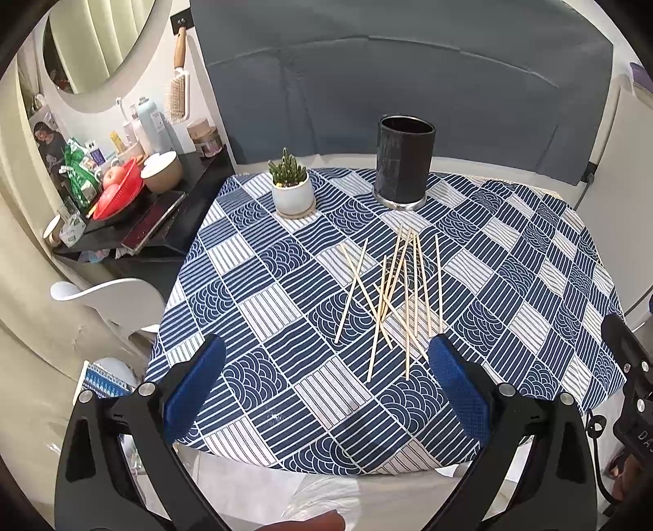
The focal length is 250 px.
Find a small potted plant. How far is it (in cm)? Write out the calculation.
Location: (293, 196)
Opposite edges: (272, 187), (309, 179)
Apparent size = √((309 − 272)² + (187 − 179)²) = 38 px
Physical size ≈ 6.8 cm
Distance from the camera = focal length × physical size / apparent size = 250 × 6.8 / 38 = 44.7 cm
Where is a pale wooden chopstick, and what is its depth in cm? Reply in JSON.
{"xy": [361, 259], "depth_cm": 40.7}
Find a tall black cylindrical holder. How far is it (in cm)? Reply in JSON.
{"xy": [404, 141], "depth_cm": 36.7}
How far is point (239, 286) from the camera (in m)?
0.395
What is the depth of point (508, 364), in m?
0.275
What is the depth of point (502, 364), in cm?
27.7
